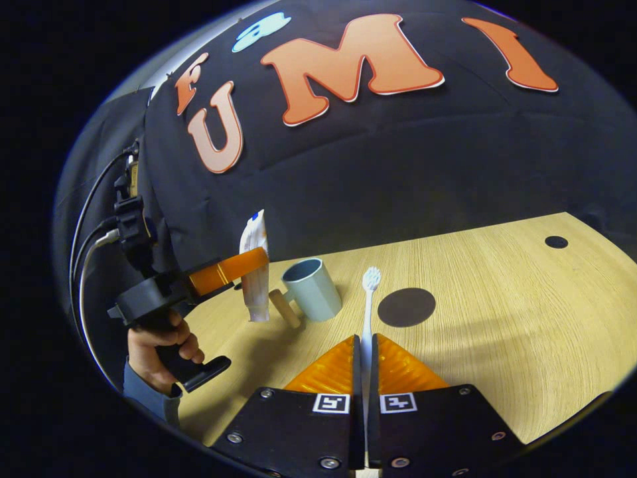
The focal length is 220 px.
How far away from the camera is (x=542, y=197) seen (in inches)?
10.94

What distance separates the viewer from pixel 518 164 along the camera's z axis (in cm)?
27.3

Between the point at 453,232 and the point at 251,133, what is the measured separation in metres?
0.603

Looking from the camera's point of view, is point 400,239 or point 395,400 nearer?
point 395,400

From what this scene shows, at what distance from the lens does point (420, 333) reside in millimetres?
225

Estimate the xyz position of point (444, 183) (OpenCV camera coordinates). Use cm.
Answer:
(26.4, -14.0, 38.4)

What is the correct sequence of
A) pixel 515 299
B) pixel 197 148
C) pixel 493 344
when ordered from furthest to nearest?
1. pixel 197 148
2. pixel 515 299
3. pixel 493 344

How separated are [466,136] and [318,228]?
45.0 centimetres

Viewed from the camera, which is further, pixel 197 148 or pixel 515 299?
pixel 197 148

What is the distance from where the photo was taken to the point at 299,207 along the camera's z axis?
57.4cm

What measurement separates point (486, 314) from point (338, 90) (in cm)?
52.4

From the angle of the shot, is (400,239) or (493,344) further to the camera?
(400,239)

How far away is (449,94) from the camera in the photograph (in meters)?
0.259

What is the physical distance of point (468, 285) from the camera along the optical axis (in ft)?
0.863

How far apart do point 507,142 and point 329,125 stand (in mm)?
388

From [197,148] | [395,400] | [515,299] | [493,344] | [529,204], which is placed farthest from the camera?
[197,148]

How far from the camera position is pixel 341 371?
0.092m

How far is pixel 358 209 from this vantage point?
0.507 meters

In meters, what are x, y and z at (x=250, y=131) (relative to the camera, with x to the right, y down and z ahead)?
(-0.199, -0.324, 0.487)

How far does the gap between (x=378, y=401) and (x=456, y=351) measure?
18.6 centimetres

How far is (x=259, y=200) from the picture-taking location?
2.017 ft

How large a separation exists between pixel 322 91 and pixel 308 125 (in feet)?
0.326

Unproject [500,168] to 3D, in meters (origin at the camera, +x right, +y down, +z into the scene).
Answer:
(0.371, -0.178, 0.302)
